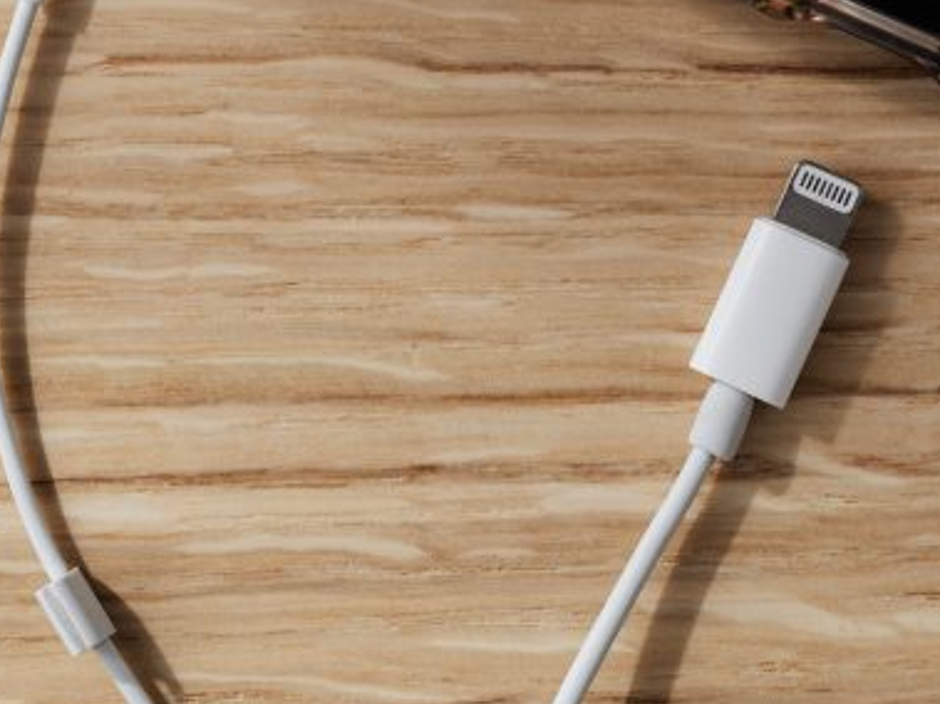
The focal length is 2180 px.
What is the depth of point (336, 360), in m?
0.19
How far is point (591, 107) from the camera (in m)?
0.19
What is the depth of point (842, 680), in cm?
19.2
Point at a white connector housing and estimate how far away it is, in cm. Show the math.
Location: (770, 311)
Opposite edges: (735, 387), (804, 236)
Span in the image = sqrt((804 - 735)^2 + (387 - 236)^2) = 166 px
True span ≈ 1.4 cm
Depth = focal length * true span / span in the image = 2180 * 1.4 / 166 = 18.4 cm
